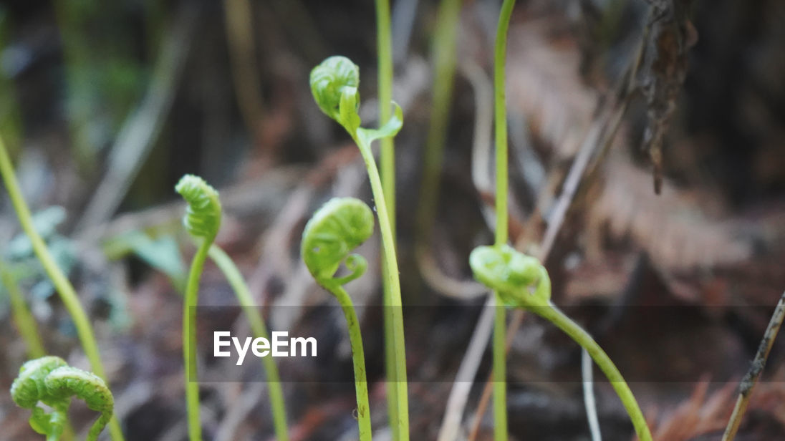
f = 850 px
The z-distance from the camera to the green curled shoot located at <336, 240> is 15.0 cm.
From the viewpoint of this photo, the young fern plant located at <274, 406> is 21.5 cm away.
The direct distance between the spot at <463, 57> and the green curled shoot located at <336, 240> works out to 19.2 cm.
